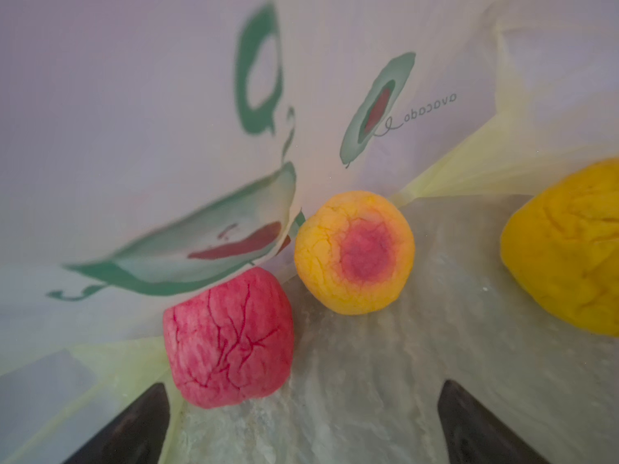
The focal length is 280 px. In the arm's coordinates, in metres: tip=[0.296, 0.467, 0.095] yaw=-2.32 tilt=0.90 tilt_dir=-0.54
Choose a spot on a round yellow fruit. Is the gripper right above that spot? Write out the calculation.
Round yellow fruit: at (598, 241)
Where the gripper would land: (330, 384)
Error right in the image ≈ 0.119 m
Error up in the image ≈ 0.052 m
Image right, in the arm's axes = (cos(yaw), sin(yaw)) = (cos(-2.32), sin(-2.32)) = (-0.681, -0.732)
Image up, in the arm's axes = (-sin(yaw), cos(yaw)) = (0.732, -0.681)
Move = error right * image right + error up * image up = 0.119 * (-0.681, -0.732) + 0.052 * (0.732, -0.681) = (-0.043, -0.123) m
Goal = tip + move = (0.296, 0.467) + (-0.043, -0.123) = (0.253, 0.344) m
Length of the move = sqrt((-0.043)^2 + (-0.123)^2) = 0.130 m
Lined up (within 0.02 m)? 0.130 >= 0.02, so no
